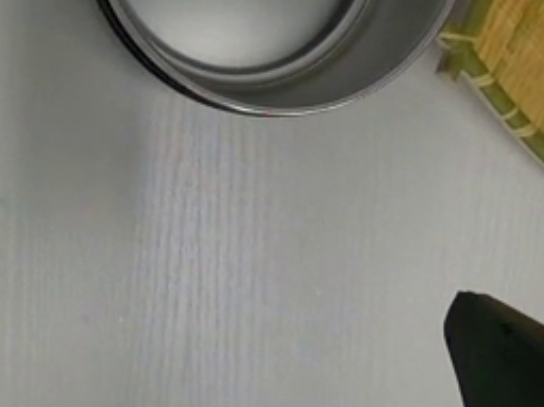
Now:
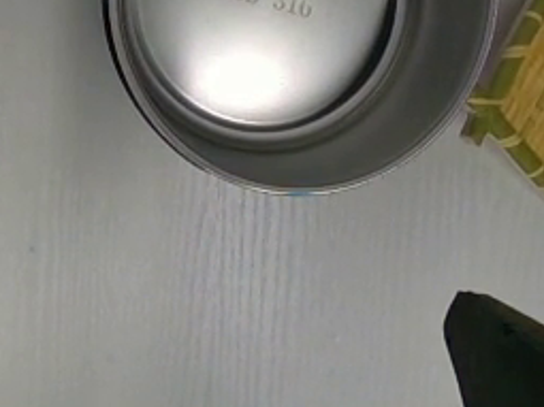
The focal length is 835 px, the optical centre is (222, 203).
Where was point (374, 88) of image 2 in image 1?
[347, 30]
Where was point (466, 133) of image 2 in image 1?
[441, 69]
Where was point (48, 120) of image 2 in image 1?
[16, 65]
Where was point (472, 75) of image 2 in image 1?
[447, 2]
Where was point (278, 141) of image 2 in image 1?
[253, 83]
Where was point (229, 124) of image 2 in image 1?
[203, 67]
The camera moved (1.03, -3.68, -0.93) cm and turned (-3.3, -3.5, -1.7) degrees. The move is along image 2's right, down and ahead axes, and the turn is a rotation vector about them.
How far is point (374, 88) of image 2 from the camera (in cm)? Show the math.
Match in image 1: (347, 30)
Lens distortion: small
With the camera's turn undone = (347, 30) rotated by (3.3, 3.5, 1.7) degrees = (408, -18)
Parallax in y = -18 - 88 = -106 px
Pixels from centre = -18 - 203 = -221 px
Depth = (focal length * move down - pixels from centre * move ahead) / parallax = (835 * (-3.68) - (-221) * (-0.93)) / (-106) = (-3072.8 - 205.53) / (-106) = -3278.33 / (-106) = 30.9 cm
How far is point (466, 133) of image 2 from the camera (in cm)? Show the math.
Match in image 1: (441, 69)
Lens distortion: small
With the camera's turn undone = (441, 69) rotated by (3.3, 3.5, 1.7) degrees = (504, 24)
Parallax in y = 24 - 133 = -109 px
Pixels from centre = 24 - 203 = -179 px
Depth = (focal length * move down - pixels from centre * move ahead) / parallax = (835 * (-3.68) - (-179) * (-0.93)) / (-109) = (-3072.8 - 166.47) / (-109) = -3239.27 / (-109) = 29.7 cm
